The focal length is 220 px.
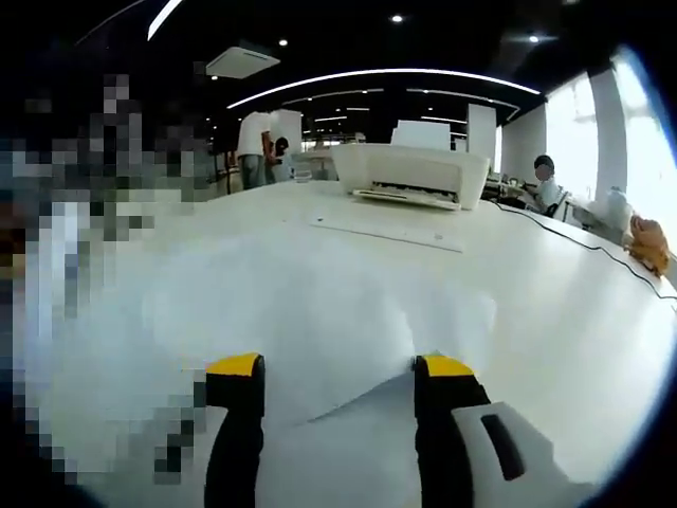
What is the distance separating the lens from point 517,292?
0.176 meters

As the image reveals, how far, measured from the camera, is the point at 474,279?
20.4 cm

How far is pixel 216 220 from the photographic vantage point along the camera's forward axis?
0.418 metres

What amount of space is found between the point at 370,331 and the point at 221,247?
24.6cm

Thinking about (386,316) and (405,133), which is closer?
(386,316)

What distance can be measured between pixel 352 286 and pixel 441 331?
89 mm

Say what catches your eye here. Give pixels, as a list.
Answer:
- table (571, 318)

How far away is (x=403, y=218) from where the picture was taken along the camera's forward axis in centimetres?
40.6

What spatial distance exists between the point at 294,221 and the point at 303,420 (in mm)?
339

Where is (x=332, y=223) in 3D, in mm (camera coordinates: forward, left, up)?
(370, 12, 56)

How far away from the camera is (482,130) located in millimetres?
3766

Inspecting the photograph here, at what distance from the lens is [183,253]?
0.269 metres

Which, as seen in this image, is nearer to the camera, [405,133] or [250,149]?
[405,133]

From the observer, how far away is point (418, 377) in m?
0.094

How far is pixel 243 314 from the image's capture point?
0.525 ft

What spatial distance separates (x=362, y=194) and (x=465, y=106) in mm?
5677

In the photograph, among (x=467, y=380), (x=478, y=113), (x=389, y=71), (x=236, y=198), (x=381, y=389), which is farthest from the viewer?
(x=478, y=113)

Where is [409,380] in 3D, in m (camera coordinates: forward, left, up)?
(0.107, -0.040, -0.069)
